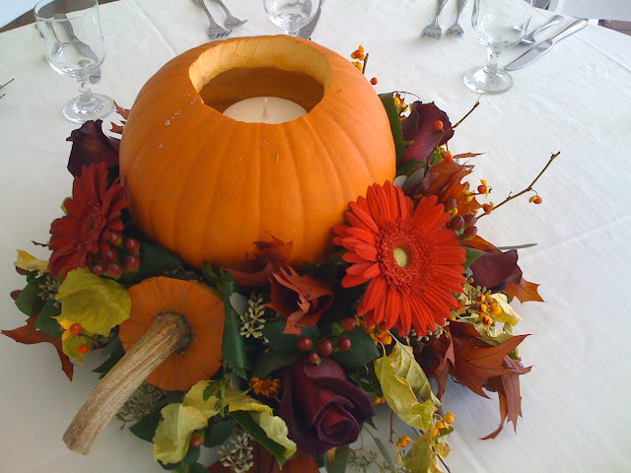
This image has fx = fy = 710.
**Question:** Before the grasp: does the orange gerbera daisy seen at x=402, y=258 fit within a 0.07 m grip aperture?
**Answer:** No.

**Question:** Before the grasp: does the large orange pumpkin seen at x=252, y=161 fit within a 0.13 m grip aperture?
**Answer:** No.

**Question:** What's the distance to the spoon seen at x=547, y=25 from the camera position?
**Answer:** 1.083 m.

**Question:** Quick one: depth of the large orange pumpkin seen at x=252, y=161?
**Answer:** 0.588 m.

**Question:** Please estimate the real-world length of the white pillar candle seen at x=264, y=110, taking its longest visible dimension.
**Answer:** 0.075 m.

